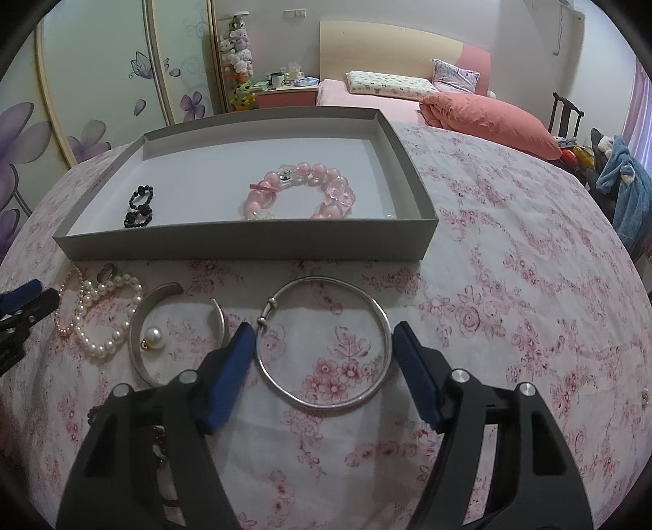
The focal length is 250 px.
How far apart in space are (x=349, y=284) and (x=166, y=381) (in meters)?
0.12

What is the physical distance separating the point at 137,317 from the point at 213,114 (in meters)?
2.19

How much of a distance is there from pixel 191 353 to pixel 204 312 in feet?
0.09

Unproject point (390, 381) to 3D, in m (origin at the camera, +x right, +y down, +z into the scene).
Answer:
(0.031, 0.055, 0.108)

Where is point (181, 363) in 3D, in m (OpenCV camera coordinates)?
(-0.077, 0.052, 0.111)

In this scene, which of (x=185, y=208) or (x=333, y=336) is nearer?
(x=333, y=336)

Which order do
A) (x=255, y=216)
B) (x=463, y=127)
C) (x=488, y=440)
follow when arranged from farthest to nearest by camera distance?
(x=463, y=127)
(x=255, y=216)
(x=488, y=440)

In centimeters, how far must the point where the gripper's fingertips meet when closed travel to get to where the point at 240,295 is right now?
5.4

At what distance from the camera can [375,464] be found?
0.273ft

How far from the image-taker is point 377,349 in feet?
0.39

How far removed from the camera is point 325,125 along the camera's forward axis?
263 millimetres

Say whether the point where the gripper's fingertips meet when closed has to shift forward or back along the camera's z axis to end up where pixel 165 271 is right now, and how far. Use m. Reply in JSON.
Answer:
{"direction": "forward", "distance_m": 0.019}

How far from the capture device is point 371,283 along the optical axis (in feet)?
0.47

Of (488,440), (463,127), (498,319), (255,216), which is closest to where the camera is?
(488,440)

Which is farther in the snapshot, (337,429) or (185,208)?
(185,208)

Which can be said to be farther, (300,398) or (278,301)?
(278,301)

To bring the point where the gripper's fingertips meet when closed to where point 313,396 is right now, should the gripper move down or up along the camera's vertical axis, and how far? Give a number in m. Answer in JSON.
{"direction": "down", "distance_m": 0.024}

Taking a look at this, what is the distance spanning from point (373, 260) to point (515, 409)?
0.12 meters

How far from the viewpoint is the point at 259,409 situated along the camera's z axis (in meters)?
0.10

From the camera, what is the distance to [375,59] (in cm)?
145.7

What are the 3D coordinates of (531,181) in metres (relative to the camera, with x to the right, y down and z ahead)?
(0.284, -0.116, 0.240)

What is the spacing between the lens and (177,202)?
0.634ft

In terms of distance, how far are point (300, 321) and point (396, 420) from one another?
0.07 meters

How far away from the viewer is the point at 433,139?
0.28m

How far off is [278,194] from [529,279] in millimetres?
208

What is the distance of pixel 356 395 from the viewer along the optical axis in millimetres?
105

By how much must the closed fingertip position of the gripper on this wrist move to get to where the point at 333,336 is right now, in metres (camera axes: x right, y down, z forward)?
(0.004, -0.001, -0.006)
